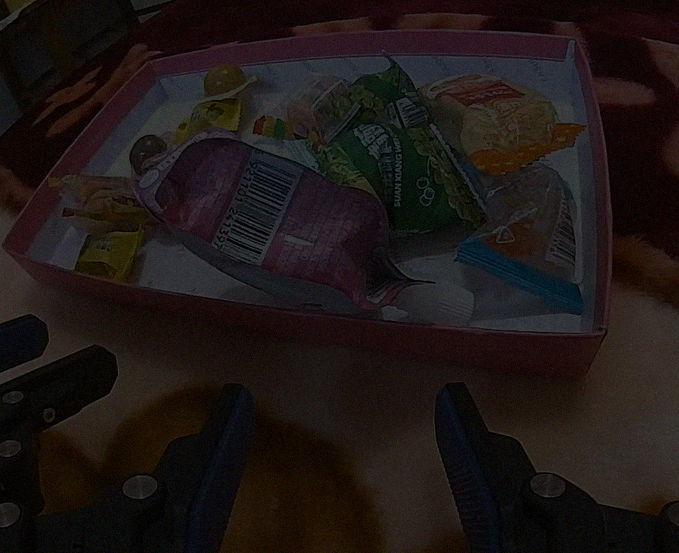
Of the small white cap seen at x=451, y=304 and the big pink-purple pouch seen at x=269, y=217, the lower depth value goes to the big pink-purple pouch.
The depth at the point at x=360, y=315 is 0.139m.
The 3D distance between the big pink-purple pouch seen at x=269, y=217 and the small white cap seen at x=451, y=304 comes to 0.074m.
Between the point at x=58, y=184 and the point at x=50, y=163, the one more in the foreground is the point at x=58, y=184.
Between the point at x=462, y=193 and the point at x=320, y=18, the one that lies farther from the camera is the point at x=320, y=18.
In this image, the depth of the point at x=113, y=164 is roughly 0.283m.
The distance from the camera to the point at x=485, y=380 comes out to 0.151m.
